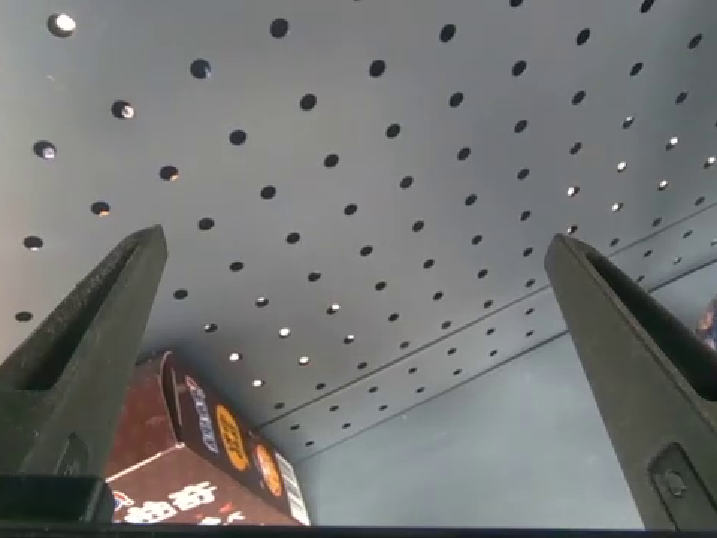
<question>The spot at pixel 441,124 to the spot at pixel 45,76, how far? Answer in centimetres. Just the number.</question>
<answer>12.9</answer>
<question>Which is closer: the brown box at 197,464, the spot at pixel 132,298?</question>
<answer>spot at pixel 132,298</answer>
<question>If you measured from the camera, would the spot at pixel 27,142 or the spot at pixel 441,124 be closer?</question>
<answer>spot at pixel 27,142</answer>
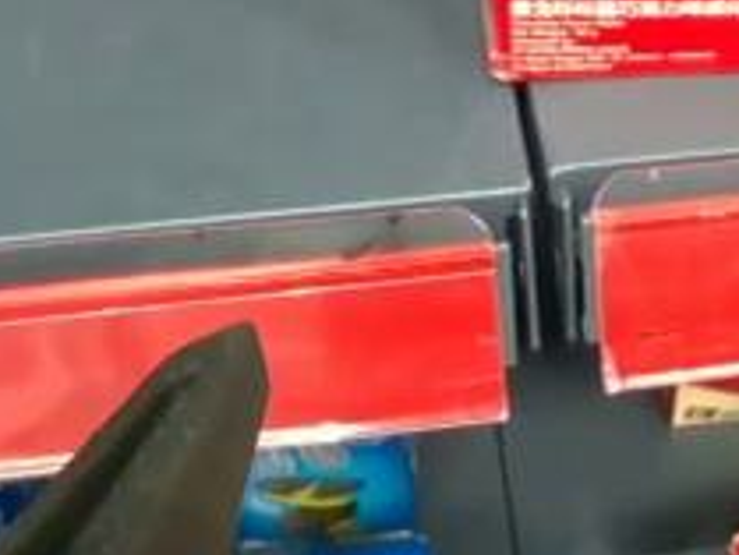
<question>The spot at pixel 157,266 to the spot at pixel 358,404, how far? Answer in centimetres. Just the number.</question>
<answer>4.8</answer>
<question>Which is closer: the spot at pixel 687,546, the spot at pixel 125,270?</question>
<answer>spot at pixel 125,270</answer>
